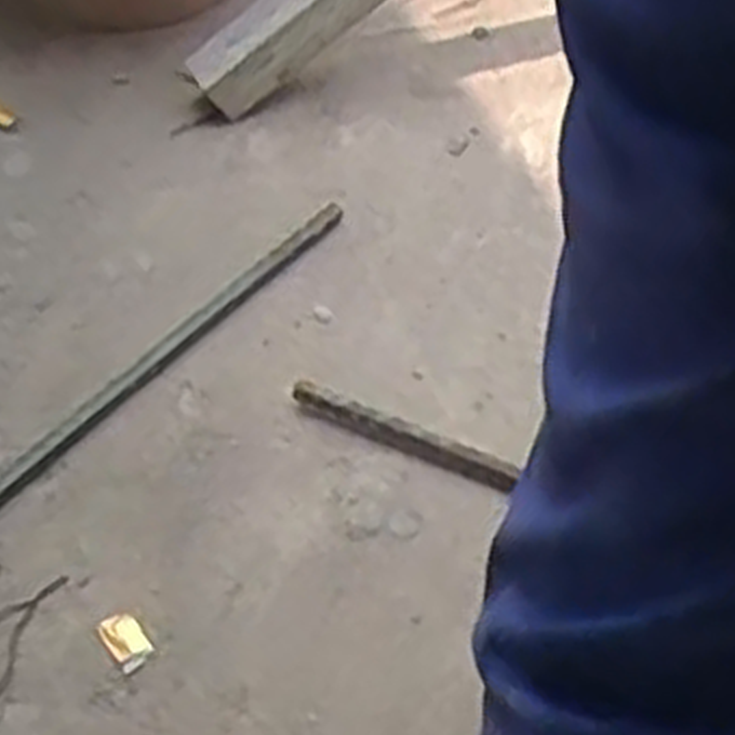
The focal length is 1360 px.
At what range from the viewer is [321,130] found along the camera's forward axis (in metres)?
0.838

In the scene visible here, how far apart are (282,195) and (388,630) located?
0.291 metres

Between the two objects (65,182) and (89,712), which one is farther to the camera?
(65,182)

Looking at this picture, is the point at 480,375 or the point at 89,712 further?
the point at 480,375

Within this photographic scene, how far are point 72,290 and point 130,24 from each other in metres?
0.217

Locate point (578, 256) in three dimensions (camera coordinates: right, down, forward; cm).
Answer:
(5.0, -2.6, 32.1)

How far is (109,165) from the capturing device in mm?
795

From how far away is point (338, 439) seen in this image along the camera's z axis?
67.8 centimetres

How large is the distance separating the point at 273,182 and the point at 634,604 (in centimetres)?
53.2

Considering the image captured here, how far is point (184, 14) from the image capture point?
0.877 m

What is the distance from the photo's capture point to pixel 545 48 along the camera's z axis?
2.915 feet

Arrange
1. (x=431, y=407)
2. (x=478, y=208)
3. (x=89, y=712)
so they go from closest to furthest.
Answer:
(x=89, y=712) < (x=431, y=407) < (x=478, y=208)

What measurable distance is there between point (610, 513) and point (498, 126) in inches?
21.47

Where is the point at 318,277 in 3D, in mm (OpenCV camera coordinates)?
(-27, -49, 750)

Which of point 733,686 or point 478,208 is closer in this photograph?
point 733,686

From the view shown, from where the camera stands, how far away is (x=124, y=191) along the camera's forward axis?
78.6 centimetres

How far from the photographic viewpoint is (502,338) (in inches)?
28.25

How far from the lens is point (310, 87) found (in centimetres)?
84.3

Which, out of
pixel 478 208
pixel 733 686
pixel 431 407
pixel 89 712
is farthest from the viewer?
pixel 478 208

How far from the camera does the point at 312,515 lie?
0.653m

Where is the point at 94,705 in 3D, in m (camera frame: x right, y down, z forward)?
(-0.116, 0.143, 0.593)

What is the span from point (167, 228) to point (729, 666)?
0.524m

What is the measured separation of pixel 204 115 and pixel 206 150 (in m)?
0.033
